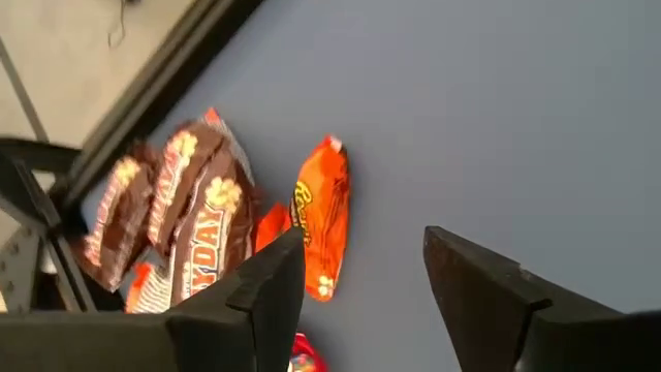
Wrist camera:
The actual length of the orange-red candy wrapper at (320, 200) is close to 79 mm.
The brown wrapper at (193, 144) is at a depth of 179 mm.
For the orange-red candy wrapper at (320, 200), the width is 27 mm.
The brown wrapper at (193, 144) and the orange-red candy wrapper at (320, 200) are 79 mm apart.
